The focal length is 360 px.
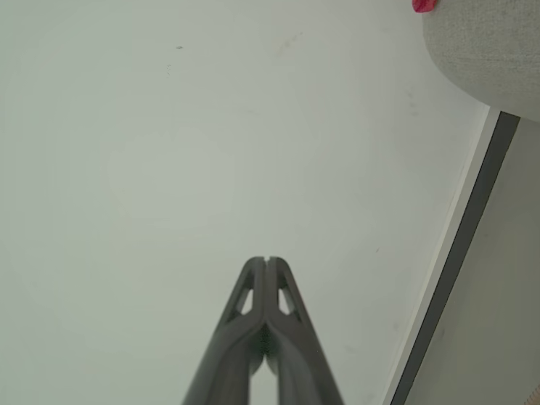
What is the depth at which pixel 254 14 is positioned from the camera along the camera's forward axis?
0.56 m

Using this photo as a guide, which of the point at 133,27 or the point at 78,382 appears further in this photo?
the point at 78,382

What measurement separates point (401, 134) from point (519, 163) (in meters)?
0.21

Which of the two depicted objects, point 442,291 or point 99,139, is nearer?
point 99,139

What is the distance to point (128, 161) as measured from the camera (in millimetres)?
628

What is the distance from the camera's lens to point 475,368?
66.5 cm

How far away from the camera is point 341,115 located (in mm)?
621

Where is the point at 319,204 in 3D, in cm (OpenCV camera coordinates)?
(9.3, 0.4, 67.9)

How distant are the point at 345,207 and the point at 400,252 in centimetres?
16.6

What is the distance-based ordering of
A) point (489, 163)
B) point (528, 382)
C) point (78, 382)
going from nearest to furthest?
point (528, 382) → point (489, 163) → point (78, 382)

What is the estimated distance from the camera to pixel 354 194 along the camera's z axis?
676 mm

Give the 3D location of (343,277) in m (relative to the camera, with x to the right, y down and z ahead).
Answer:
(0.156, 0.160, 0.744)

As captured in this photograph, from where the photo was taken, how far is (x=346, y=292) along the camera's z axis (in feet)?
2.49

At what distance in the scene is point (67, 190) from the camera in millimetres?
638

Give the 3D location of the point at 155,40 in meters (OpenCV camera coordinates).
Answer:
(-0.173, -0.243, 0.563)

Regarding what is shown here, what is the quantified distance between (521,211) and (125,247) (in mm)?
729

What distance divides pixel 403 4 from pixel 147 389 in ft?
3.14

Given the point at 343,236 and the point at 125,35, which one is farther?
the point at 343,236

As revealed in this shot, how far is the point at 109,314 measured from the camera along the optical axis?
0.74m

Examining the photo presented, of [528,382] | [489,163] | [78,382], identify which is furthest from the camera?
[78,382]

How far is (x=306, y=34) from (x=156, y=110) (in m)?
0.27

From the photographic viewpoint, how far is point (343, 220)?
694 mm

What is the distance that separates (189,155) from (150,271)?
0.26 m
